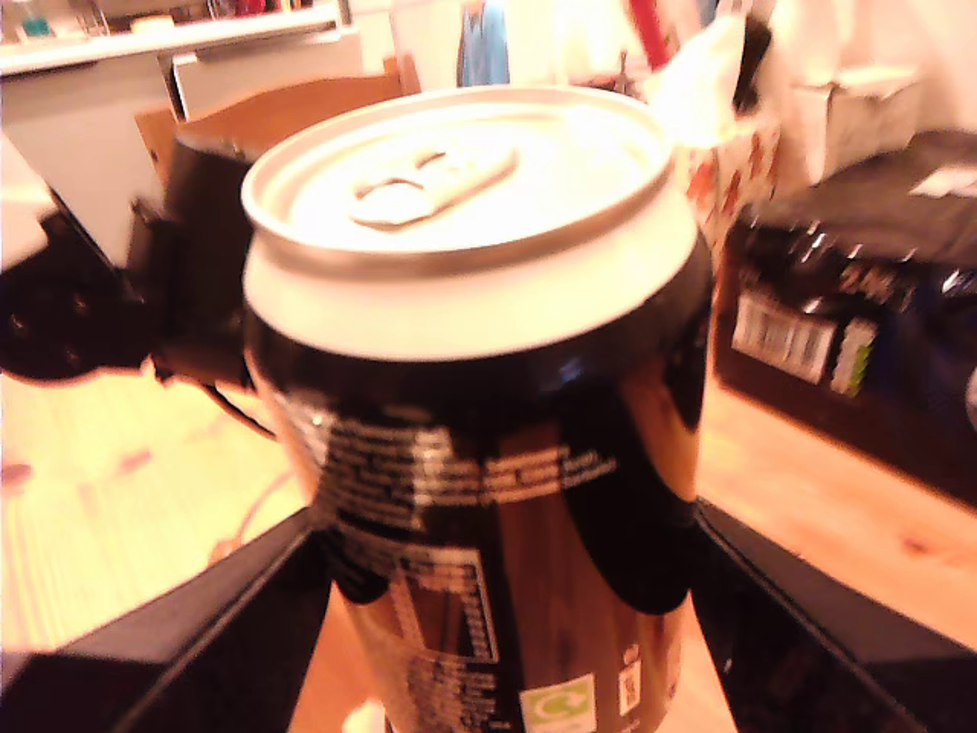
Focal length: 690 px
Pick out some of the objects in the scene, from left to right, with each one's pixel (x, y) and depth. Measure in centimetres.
- wooden chair: [260, 121], 69.9 cm
- white tissue: [692, 98], 55.6 cm
- black beverage multipack: [848, 303], 36.6 cm
- white cardboard box: [864, 113], 52.5 cm

